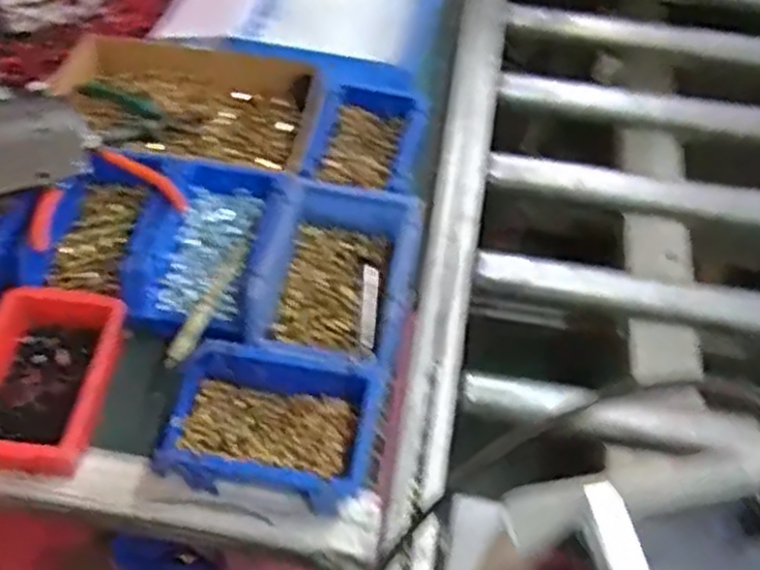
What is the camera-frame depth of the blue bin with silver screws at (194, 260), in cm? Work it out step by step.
Opposite edges: (224, 166), (170, 338)
Real size across the line of sight ≈ 16.1 cm
Apparent size = √((224 − 170)² + (338 − 166)²) = 180 px
Focal length ≈ 810 px
Distance = focal length × real size ÷ apparent size = 810 × 16.1 ÷ 180 = 72.5 cm
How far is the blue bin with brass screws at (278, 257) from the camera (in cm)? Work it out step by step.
Opposite edges: (402, 195), (366, 358)
Real size across the line of sight ≈ 14.7 cm
Apparent size = √((402 − 366)² + (358 − 195)²) = 167 px
Distance = focal length × real size ÷ apparent size = 810 × 14.7 ÷ 167 = 71.3 cm
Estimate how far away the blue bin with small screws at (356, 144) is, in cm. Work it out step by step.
Opposite edges: (320, 123), (418, 148)
Real size across the line of sight ≈ 10.3 cm
Apparent size = √((418 − 320)² + (148 − 123)²) = 101 px
Distance = focal length × real size ÷ apparent size = 810 × 10.3 ÷ 101 = 82.6 cm
